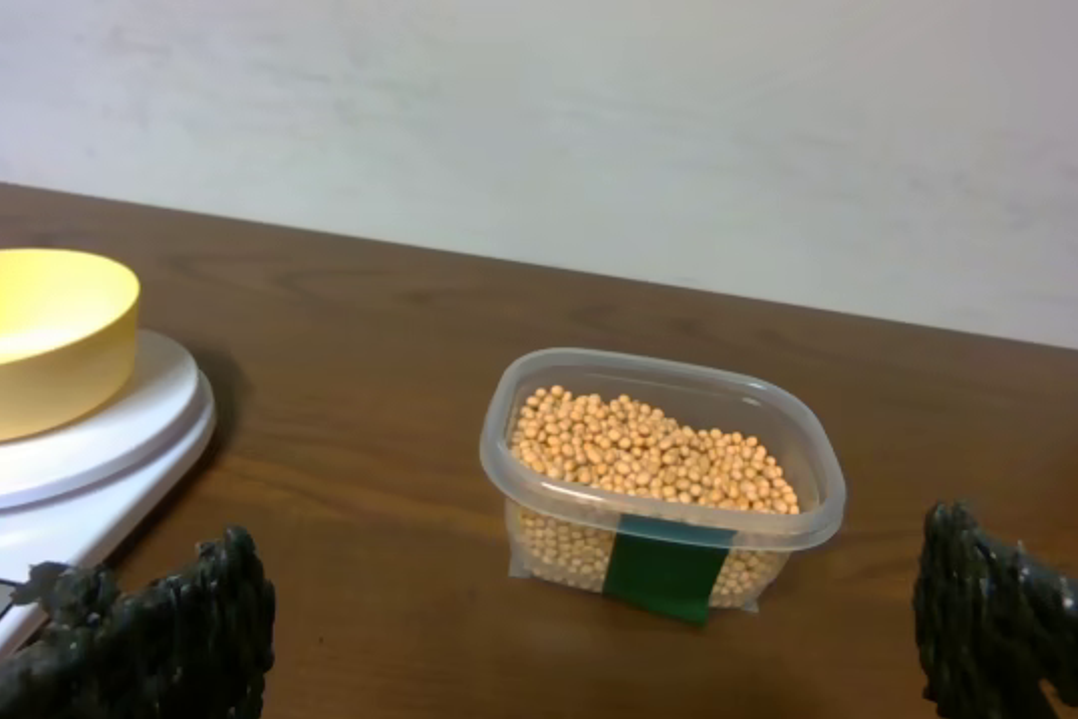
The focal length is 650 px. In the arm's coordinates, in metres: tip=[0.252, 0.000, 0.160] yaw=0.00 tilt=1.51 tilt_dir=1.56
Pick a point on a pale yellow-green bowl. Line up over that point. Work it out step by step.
Pale yellow-green bowl: pixel (37, 302)
Spot straight below the gripper: below the image
Offset right in the image ≈ -0.268 m
Offset up in the image ≈ 0.236 m
Image right, in the arm's axes = (cos(yaw), sin(yaw)) = (cos(0.00), sin(0.00)) = (1.000, 0.000)
Image up, in the arm's axes = (-sin(yaw), cos(yaw)) = (0.000, 1.000)
Move = offset right · image right + offset up · image up = -0.268 · (1.000, 0.000) + 0.236 · (0.000, 1.000) = (-0.268, 0.236) m
Goal = tip + move = (0.252, 0.000) + (-0.268, 0.236) = (-0.016, 0.236) m
Length of the move = √((-0.268)² + 0.236²) = 0.357 m
Lined up before moving (within 0.02 m)? 0.357 ≥ 0.02, so no
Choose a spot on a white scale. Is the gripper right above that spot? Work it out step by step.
White scale: pixel (51, 493)
Spot straight below the gripper: below the image
Offset right in the image ≈ -0.204 m
Offset up in the image ≈ 0.142 m
Image right, in the arm's axes = (cos(yaw), sin(yaw)) = (cos(0.00), sin(0.00)) = (1.000, 0.000)
Image up, in the arm's axes = (-sin(yaw), cos(yaw)) = (0.000, 1.000)
Move = offset right · image right + offset up · image up = -0.204 · (1.000, 0.000) + 0.142 · (0.000, 1.000) = (-0.204, 0.142) m
Goal = tip + move = (0.252, 0.000) + (-0.204, 0.142) = (0.048, 0.142) m
Length of the move = √((-0.204)² + 0.142²) = 0.249 m
Lined up (within 0.02 m)? 0.249 ≥ 0.02, so no
